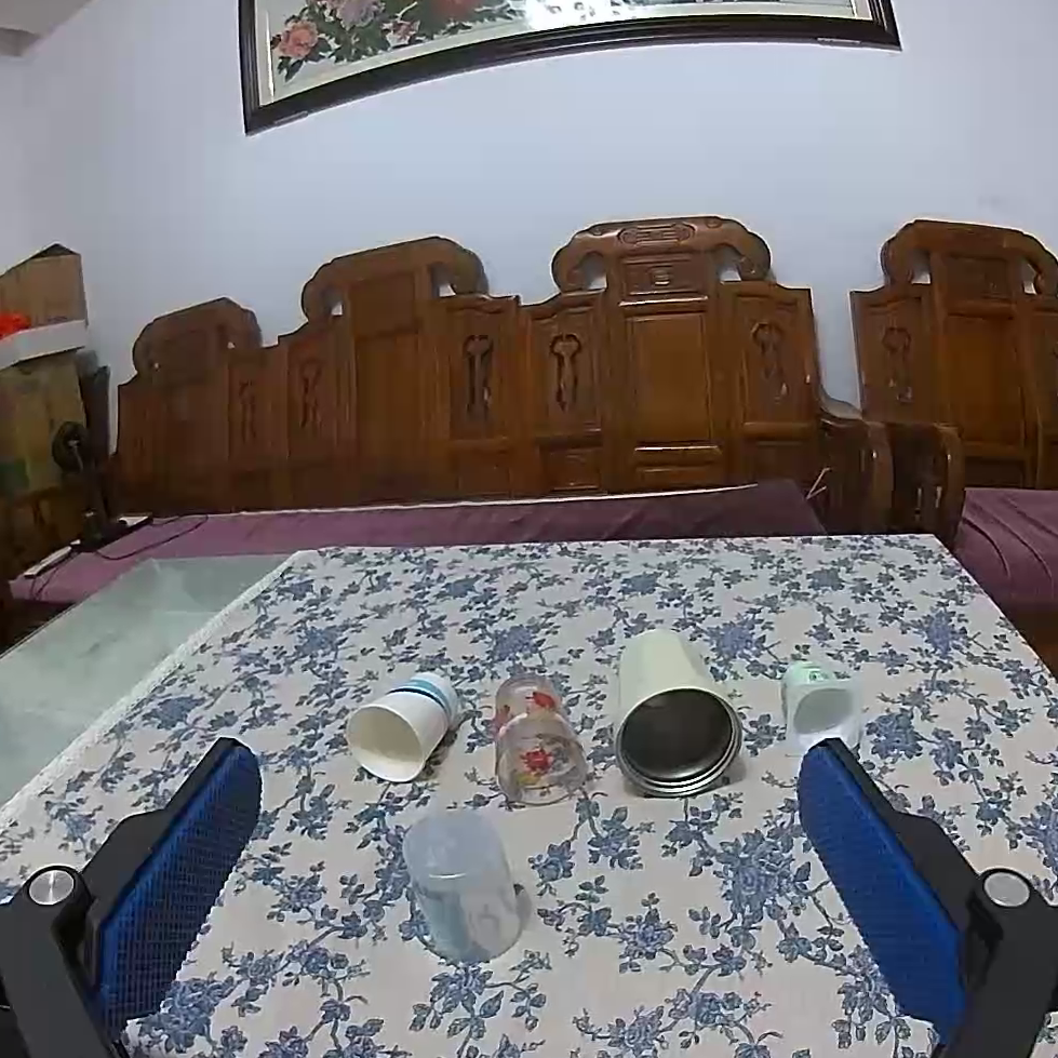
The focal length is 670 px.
### Planning a pinch grasp on the white paper cup at x=398, y=728: how wide is it in inches? Tell me briefly.
The white paper cup at x=398, y=728: about 2.4 inches.

